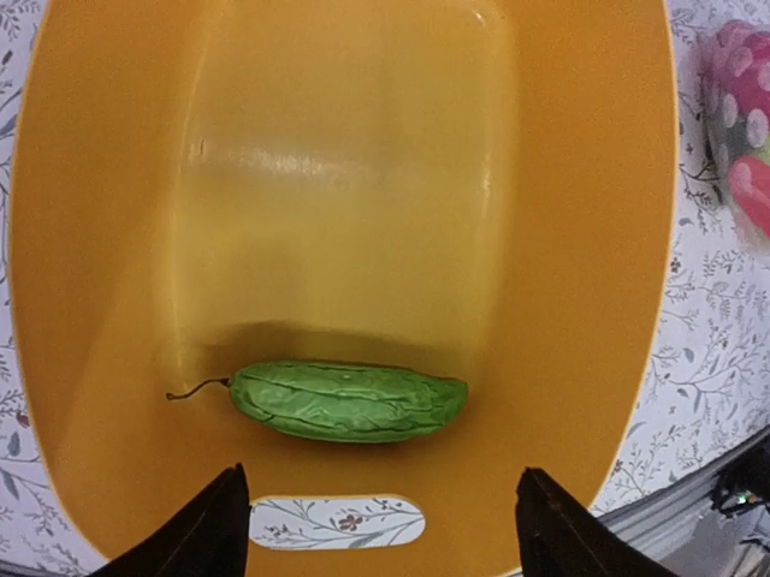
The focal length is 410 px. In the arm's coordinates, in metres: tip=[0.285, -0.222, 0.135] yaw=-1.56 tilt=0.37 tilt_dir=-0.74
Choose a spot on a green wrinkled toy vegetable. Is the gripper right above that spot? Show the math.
Green wrinkled toy vegetable: at (321, 402)
Going straight down, the gripper lands at: (321, 339)
Offset right in the image: about -0.005 m
Offset up in the image: about -0.020 m
Image right, in the arm's axes = (cos(yaw), sin(yaw)) = (cos(-1.56), sin(-1.56)) = (0.011, -1.000)
Image up, in the arm's axes = (-sin(yaw), cos(yaw)) = (1.000, 0.011)
Move = offset right * image right + offset up * image up = -0.005 * (0.011, -1.000) + (-0.020) * (1.000, 0.011) = (-0.020, 0.005) m
Goal = tip + move = (0.285, -0.222) + (-0.020, 0.005) = (0.265, -0.217) m
Length of the move = sqrt((-0.020)^2 + 0.005^2) = 0.021 m
Lined up (within 0.02 m)? 0.021 >= 0.02, so no
